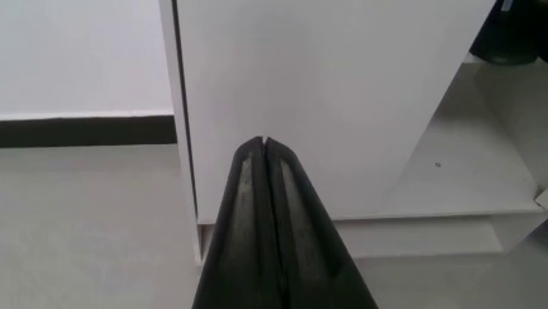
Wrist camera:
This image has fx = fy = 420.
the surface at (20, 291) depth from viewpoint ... 489 mm
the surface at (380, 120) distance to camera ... 350 mm
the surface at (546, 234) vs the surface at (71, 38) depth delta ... 132 mm
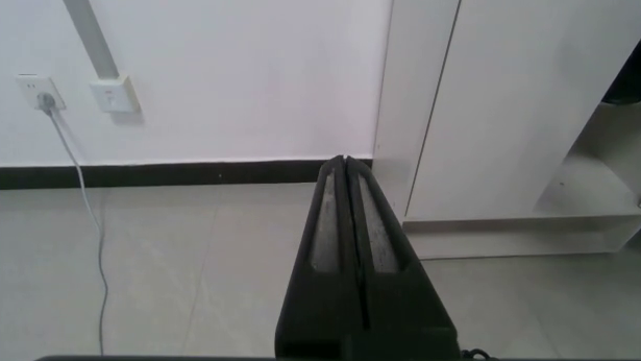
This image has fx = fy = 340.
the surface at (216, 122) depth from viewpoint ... 653 mm
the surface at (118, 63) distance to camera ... 567 mm
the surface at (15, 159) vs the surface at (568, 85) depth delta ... 280 mm
